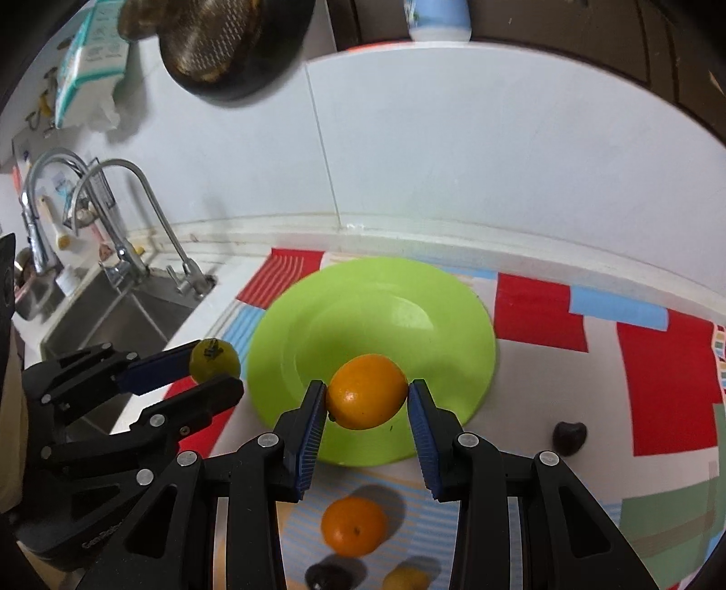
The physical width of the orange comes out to 0.035 m.
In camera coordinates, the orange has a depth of 0.107 m.
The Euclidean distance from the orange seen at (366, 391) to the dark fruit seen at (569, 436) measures 0.161 m.
